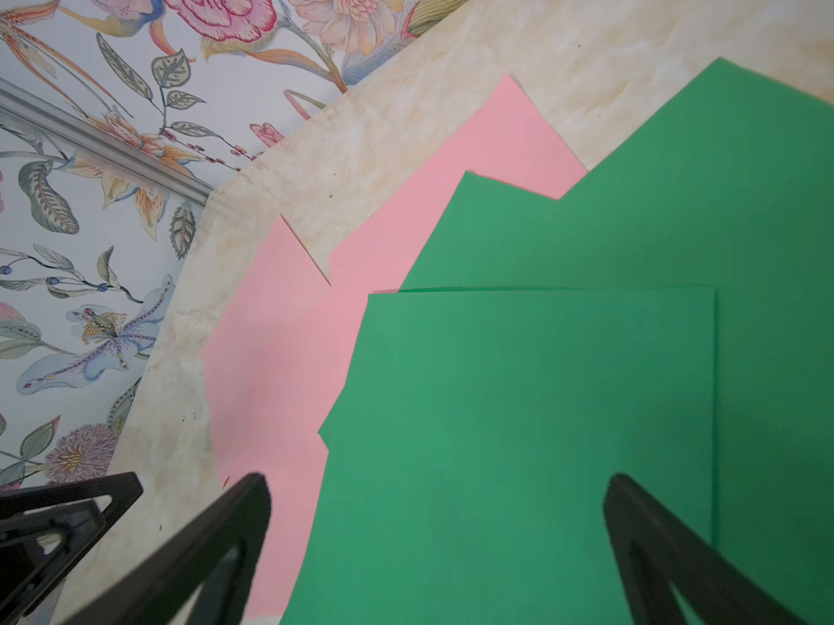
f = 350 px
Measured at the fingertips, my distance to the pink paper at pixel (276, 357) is 9.9 in.
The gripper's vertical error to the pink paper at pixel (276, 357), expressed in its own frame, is 3.5 in down.
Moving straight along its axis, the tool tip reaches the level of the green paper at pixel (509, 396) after 2.3 in.
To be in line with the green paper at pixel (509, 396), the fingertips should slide 1.2 in to the right.
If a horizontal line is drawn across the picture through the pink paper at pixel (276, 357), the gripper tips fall below it.
